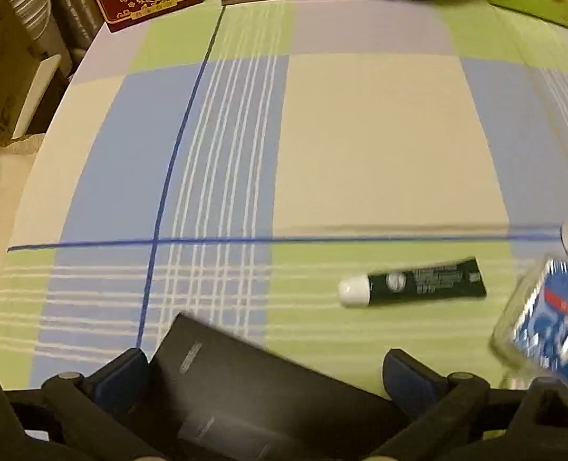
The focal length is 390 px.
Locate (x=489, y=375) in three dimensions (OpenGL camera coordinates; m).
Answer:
(0.109, -0.074, -0.176)

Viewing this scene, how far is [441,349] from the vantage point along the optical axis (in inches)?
7.36

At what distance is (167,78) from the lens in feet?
1.012

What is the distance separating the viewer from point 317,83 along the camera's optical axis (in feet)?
0.942

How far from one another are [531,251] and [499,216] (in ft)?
0.099

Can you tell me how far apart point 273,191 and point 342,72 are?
12.4 cm

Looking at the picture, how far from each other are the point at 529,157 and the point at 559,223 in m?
0.054

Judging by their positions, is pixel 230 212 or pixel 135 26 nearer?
pixel 230 212

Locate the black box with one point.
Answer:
(252, 398)

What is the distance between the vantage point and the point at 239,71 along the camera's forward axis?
0.303 metres

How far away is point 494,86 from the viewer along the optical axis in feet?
0.901

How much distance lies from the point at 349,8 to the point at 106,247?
0.308 m

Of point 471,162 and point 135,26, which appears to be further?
point 135,26

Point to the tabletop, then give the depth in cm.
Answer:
(379, 134), 25.7 cm

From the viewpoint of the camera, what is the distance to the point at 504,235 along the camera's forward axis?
0.700 feet

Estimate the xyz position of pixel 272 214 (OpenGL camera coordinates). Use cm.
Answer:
(-0.7, 1.0, -23.5)

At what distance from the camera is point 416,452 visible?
6.2 centimetres

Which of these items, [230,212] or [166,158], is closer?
[230,212]

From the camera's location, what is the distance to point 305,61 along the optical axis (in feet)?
0.988
